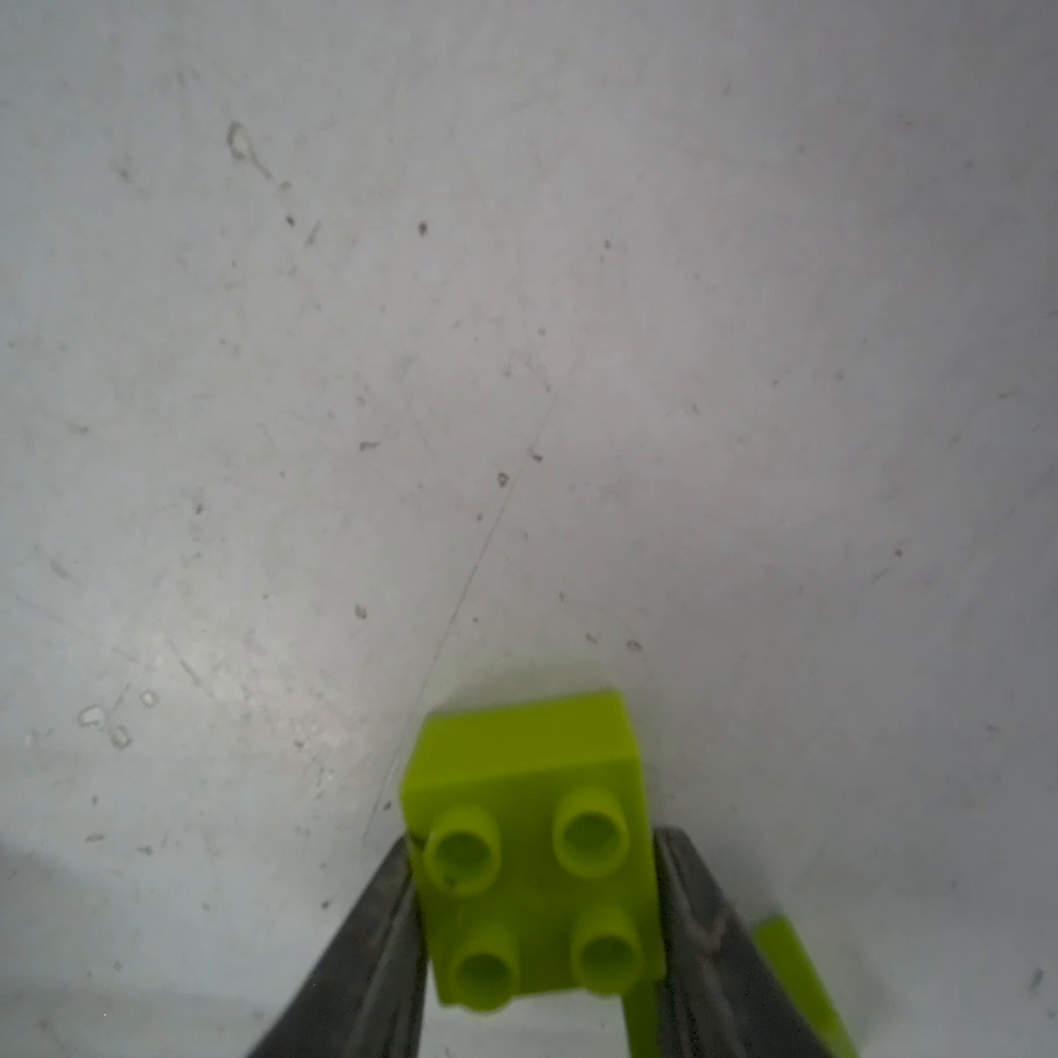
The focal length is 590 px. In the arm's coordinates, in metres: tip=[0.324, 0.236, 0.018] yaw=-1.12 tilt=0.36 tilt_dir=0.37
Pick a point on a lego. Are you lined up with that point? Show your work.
Lego: at (520, 787)
Spot straight below the gripper: (549, 865)
Error right in the picture ≈ -0.003 m
Error up in the picture ≈ 0.021 m
Picture right, in the arm's axes = (cos(yaw), sin(yaw)) = (cos(-1.12), sin(-1.12)) = (0.436, -0.900)
Picture up, in the arm's axes = (-sin(yaw), cos(yaw)) = (0.900, 0.436)
Move = error right × picture right + error up × picture up = -0.003 × (0.436, -0.900) + 0.021 × (0.900, 0.436) = (0.018, 0.012) m
Target = tip + move = (0.324, 0.236) + (0.018, 0.012) = (0.342, 0.248) m
Distance to move = √(0.018² + 0.012²) = 0.022 m
Lined up (within 0.02 m)? 0.022 ≥ 0.02, so no
